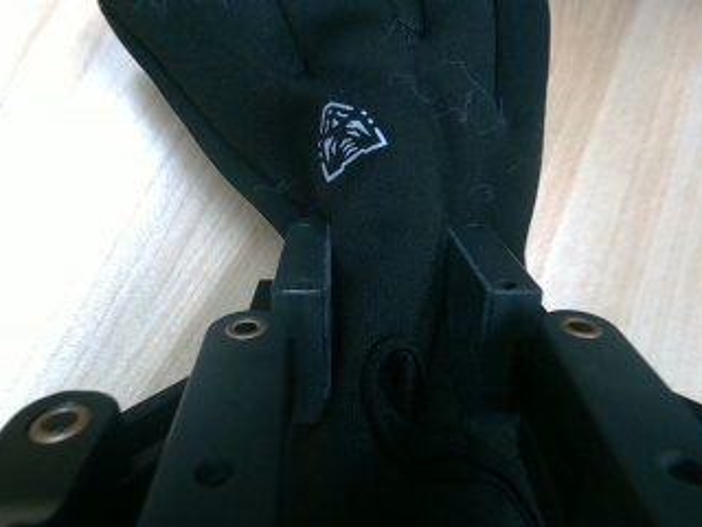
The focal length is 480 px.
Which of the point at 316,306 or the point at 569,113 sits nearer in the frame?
the point at 316,306

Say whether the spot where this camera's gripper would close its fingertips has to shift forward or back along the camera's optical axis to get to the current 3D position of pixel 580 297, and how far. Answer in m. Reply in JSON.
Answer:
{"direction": "forward", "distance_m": 0.031}

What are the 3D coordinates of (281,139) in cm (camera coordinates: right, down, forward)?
(-1.6, -2.8, 10.8)

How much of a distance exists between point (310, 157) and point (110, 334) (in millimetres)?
64

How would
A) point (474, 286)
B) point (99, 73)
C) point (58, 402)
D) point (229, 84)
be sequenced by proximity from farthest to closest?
point (99, 73) → point (229, 84) → point (474, 286) → point (58, 402)

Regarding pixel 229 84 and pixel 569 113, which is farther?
pixel 569 113

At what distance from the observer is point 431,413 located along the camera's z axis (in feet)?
0.298

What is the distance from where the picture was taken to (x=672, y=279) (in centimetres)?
15.2

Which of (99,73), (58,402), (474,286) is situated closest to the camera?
(58,402)

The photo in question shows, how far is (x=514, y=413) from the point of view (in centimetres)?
8.6

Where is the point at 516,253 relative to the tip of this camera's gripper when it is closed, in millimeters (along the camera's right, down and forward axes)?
(31, -5, 8)

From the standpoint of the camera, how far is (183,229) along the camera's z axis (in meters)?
0.124

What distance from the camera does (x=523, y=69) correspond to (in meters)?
0.124

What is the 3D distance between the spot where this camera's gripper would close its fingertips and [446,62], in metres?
0.052

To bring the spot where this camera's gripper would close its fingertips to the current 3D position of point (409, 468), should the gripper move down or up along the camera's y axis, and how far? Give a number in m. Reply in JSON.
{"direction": "down", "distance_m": 0.035}

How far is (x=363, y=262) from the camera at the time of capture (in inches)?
3.70

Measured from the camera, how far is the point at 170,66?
0.107 m

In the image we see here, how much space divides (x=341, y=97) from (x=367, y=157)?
0.016m

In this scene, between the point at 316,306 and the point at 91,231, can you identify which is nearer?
the point at 316,306

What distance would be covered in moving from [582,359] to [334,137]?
0.064 m

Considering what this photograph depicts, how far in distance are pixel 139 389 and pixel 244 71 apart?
7.7 centimetres

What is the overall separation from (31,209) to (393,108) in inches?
3.63

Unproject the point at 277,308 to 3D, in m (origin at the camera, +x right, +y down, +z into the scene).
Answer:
(-0.012, 0.007, 0.079)

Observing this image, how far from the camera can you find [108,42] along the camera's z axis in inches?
5.28

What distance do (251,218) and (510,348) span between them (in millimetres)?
75

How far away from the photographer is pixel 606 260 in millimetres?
148

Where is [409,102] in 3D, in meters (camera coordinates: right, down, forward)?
(0.013, -0.035, 0.103)
